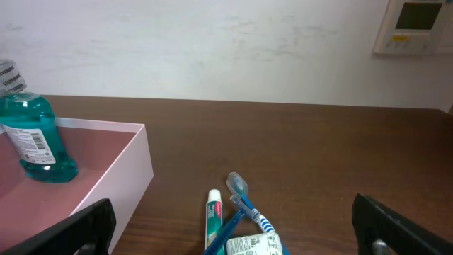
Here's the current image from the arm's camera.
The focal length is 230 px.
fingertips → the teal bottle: 305 mm
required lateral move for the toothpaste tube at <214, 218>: left
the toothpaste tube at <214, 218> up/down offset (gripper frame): down by 137 mm
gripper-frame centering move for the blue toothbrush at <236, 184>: right by 16 mm, down by 135 mm
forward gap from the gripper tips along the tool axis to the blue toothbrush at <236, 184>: 187 mm
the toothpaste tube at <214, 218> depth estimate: 267 mm
